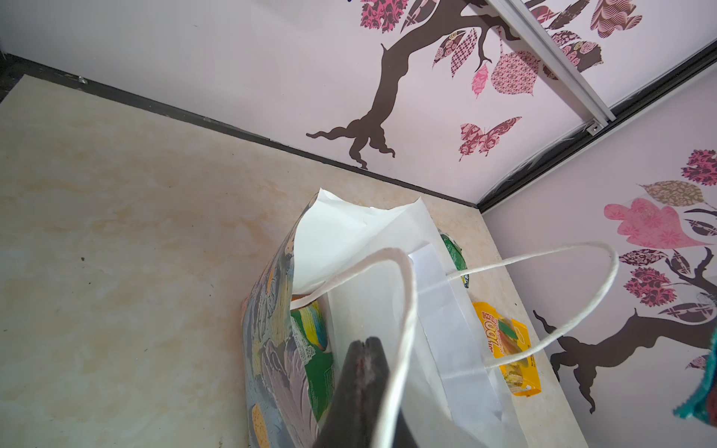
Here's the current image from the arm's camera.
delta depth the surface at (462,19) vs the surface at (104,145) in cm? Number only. 9.6
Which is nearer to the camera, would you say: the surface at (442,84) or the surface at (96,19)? surface at (96,19)
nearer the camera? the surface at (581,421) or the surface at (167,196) surface at (167,196)
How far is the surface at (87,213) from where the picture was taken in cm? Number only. 31.2
